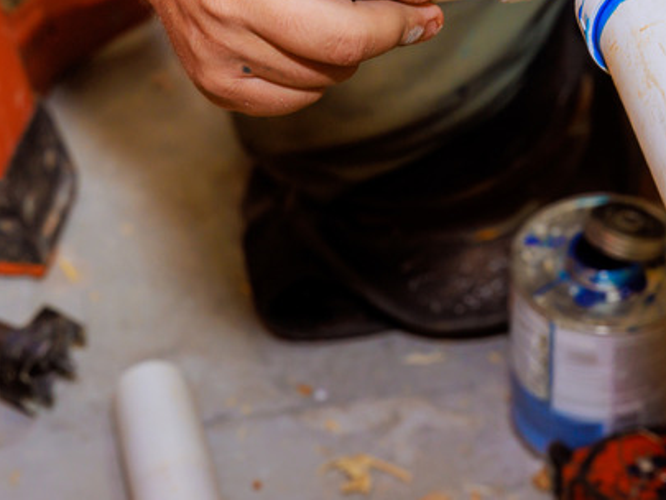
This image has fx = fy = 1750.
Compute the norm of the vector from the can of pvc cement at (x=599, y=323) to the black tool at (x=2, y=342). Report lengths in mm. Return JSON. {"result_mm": 394}
